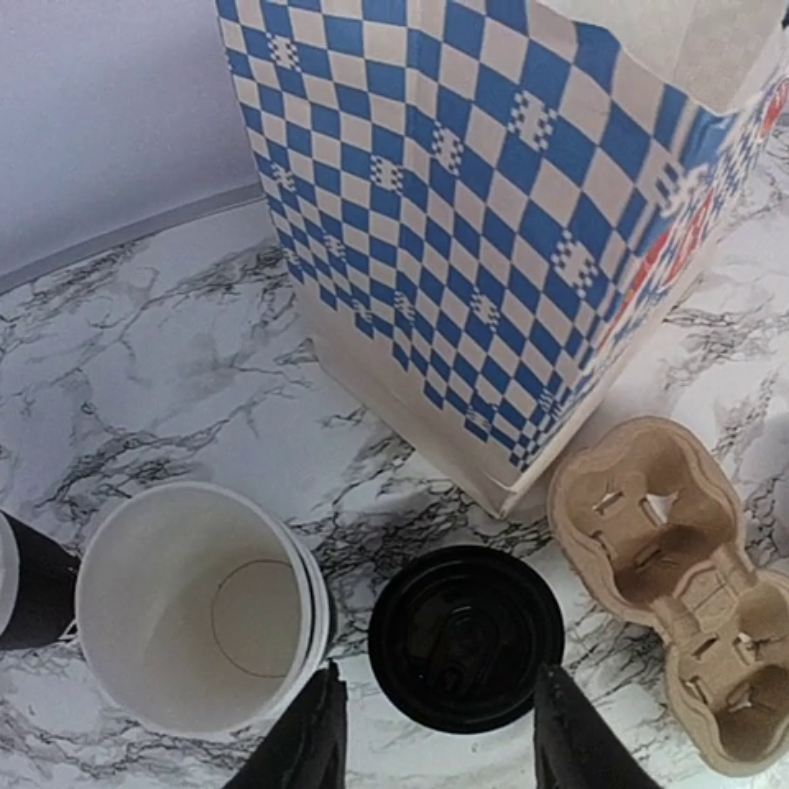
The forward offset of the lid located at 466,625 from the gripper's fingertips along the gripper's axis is 12.5 cm.
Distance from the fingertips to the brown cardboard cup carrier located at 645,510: 25.9 cm.
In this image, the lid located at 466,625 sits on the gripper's right.
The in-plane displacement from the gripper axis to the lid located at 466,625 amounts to 1.4 cm right and 11.6 cm down.
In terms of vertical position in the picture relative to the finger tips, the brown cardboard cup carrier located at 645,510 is further up.
